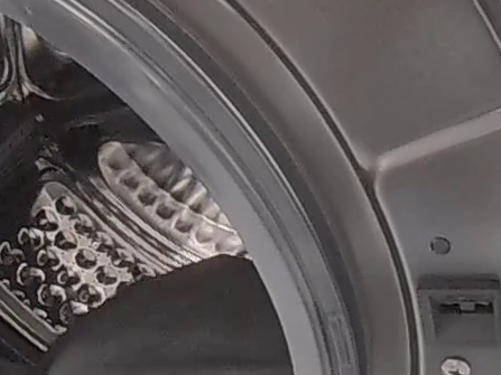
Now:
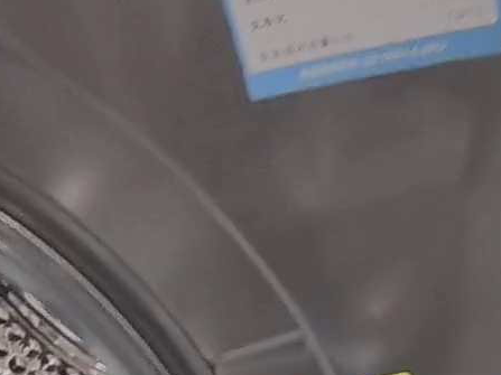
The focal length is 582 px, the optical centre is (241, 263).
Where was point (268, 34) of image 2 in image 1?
out of view
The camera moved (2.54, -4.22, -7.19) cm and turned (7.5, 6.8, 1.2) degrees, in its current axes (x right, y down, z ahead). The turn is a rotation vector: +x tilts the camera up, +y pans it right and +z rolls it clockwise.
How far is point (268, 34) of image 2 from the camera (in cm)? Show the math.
Match in image 1: out of view, so can't triangulate
Estimated depth ≈ 14.2 cm
